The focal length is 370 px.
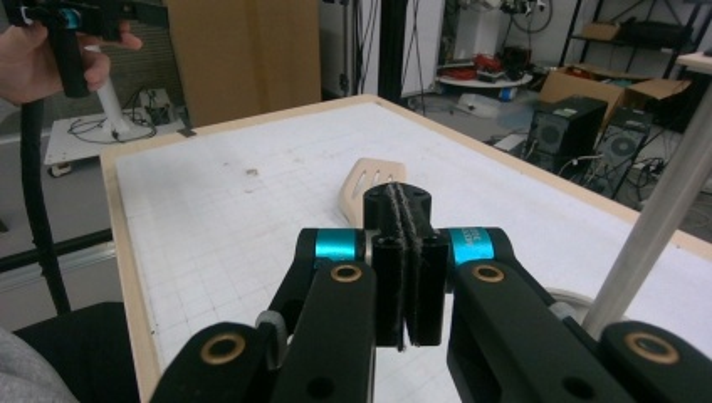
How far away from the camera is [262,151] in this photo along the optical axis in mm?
599

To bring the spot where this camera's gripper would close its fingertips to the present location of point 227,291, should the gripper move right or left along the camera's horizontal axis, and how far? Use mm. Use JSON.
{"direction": "left", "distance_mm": 130}

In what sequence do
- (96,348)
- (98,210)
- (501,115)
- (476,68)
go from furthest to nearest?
1. (476,68)
2. (501,115)
3. (98,210)
4. (96,348)

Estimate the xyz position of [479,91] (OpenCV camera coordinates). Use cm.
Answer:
(98.2, -86.8, 289.3)

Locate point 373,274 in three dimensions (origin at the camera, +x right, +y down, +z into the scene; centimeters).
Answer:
(0.3, 1.4, 6.9)

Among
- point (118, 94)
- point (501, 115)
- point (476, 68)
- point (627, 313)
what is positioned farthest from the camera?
point (476, 68)

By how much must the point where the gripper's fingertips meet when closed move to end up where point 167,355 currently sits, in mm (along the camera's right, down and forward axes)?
(-159, 117, 177)

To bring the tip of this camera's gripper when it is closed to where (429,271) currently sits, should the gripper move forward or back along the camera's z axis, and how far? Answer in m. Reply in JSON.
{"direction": "back", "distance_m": 0.040}

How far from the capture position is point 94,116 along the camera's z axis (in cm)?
232.3

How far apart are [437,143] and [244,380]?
61.2 cm

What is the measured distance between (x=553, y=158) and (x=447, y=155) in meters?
1.289

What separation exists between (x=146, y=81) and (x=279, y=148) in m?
2.132

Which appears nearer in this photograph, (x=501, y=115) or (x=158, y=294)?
(x=158, y=294)

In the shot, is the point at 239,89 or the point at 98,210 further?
the point at 239,89

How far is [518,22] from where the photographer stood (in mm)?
3160

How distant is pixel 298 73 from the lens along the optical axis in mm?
2039

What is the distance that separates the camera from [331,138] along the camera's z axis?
643 mm

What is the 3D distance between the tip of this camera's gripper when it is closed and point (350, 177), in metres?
0.349

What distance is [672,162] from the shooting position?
0.194 metres

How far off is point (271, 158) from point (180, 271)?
9.99 inches

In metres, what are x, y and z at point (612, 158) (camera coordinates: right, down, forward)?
(1.094, -0.180, 1.546)

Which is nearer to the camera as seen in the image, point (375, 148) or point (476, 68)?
point (375, 148)

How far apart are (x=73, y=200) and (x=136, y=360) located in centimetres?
179.5

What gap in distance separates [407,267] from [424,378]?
23.5cm

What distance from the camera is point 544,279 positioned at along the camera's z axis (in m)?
0.358

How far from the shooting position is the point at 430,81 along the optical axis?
2629 mm

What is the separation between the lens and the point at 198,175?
53.1 centimetres
